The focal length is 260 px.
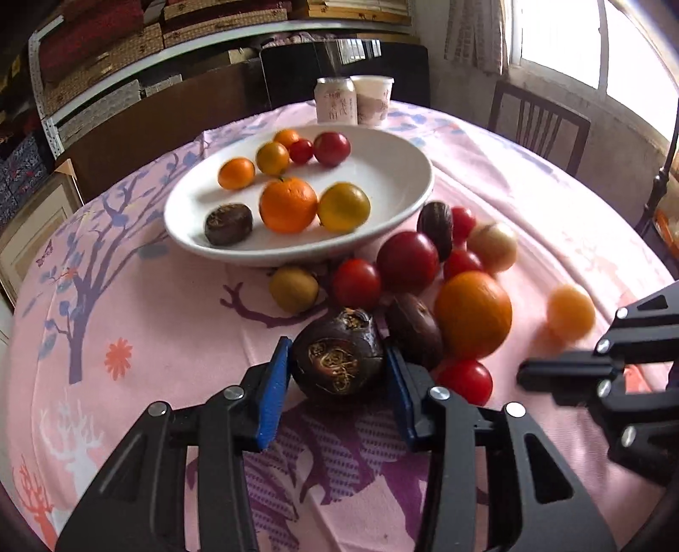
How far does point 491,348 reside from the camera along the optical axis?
10.9 centimetres

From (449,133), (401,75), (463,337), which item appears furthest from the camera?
(401,75)

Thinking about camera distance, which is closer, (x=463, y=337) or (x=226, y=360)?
(x=463, y=337)

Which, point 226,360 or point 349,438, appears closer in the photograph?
point 349,438

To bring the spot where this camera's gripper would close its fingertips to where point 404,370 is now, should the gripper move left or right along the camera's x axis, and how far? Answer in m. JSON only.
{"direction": "right", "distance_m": 0.026}

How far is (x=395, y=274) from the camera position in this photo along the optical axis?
0.151m

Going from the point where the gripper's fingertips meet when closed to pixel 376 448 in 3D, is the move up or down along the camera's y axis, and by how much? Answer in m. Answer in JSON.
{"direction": "down", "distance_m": 0.048}

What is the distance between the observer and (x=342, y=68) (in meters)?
1.910

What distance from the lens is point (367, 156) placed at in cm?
27.7

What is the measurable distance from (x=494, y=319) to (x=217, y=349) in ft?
0.504

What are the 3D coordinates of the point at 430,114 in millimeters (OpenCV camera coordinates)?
(178, -309, 395)

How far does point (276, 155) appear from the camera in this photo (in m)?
0.246

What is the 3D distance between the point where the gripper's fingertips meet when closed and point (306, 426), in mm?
44

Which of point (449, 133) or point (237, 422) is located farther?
point (449, 133)

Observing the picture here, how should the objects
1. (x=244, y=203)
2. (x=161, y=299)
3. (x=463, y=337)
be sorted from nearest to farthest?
(x=463, y=337) < (x=161, y=299) < (x=244, y=203)

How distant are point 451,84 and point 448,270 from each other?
1575 mm

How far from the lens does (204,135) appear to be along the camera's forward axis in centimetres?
40.8

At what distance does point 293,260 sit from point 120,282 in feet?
0.600

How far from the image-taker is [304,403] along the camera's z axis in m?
0.125

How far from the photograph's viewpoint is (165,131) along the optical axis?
72.8cm

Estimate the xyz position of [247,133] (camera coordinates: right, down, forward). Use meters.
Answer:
(-0.157, -0.257, 0.390)

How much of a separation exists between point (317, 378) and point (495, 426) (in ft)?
0.235

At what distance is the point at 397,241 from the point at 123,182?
49.4 cm

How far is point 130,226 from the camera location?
0.246m

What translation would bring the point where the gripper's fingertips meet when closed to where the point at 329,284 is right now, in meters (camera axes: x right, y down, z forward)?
(-0.004, -0.032, 0.041)

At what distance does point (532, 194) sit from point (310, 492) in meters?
0.352

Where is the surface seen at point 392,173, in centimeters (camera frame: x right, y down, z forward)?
(5.8, -10.9, 24.7)
